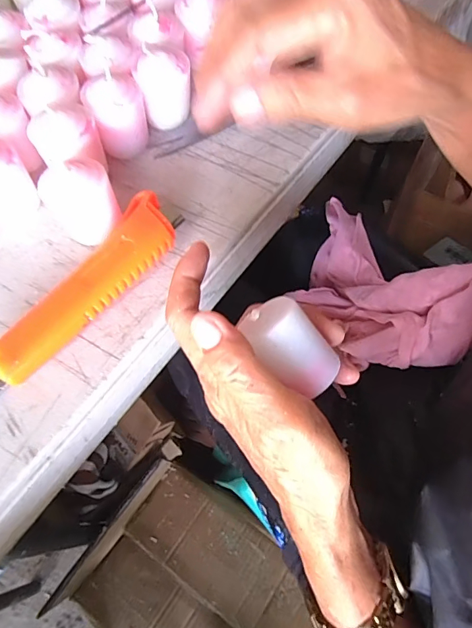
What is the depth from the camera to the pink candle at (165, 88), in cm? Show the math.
Edge pixels: (161, 48), (161, 130)
Actual span parallel to the image plane ≈ 5.7 cm
Apparent span = 130 - 48 = 82 px
Focal length ≈ 420 px
Distance = focal length · actual span / apparent span = 420 · 5.7 / 82 = 29.2 cm
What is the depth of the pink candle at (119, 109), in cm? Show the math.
Edge pixels: (101, 76), (138, 154)
Actual span parallel to the image plane ≈ 5.8 cm
Apparent span = √((138 - 101)² + (154 - 76)²) = 86 px
Distance = focal length · actual span / apparent span = 420 · 5.8 / 86 = 28.3 cm
